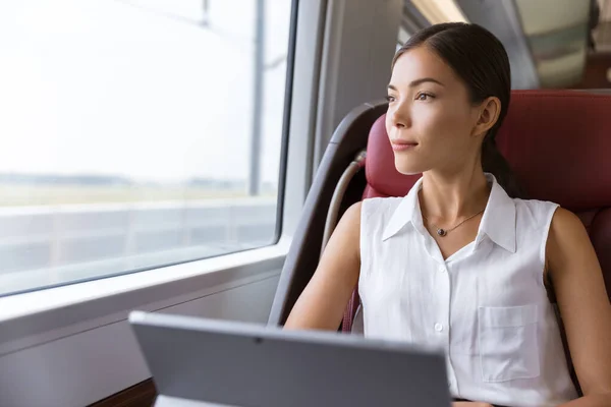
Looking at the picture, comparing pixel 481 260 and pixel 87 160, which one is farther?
pixel 87 160

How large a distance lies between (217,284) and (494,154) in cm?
83

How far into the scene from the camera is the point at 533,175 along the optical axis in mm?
1255

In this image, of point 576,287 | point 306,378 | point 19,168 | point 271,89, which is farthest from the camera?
point 271,89

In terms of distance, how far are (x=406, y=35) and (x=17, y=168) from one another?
1.64 metres

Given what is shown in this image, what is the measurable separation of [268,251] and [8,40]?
1.06m

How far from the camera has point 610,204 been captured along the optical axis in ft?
3.99

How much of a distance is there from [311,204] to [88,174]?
0.55 metres

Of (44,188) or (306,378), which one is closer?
(306,378)

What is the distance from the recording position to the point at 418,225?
112cm

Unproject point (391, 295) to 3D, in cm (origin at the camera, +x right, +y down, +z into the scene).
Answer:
(16, 17, 108)

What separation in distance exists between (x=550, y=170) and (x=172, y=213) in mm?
1017

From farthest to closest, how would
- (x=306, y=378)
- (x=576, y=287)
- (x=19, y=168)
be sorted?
(x=19, y=168)
(x=576, y=287)
(x=306, y=378)

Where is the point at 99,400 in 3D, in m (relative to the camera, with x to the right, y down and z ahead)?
(-0.46, 0.44, 1.27)

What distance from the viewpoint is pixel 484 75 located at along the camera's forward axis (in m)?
1.10

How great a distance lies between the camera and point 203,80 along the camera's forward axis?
1.74 m

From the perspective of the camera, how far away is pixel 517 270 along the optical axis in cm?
103

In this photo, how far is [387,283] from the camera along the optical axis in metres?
1.09

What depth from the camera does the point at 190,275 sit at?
1.49 m

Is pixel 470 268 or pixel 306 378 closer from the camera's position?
pixel 306 378

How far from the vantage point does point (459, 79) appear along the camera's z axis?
3.53ft

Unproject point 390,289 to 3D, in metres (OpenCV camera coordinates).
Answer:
(0.16, 0.16, 1.08)

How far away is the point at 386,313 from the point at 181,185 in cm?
84
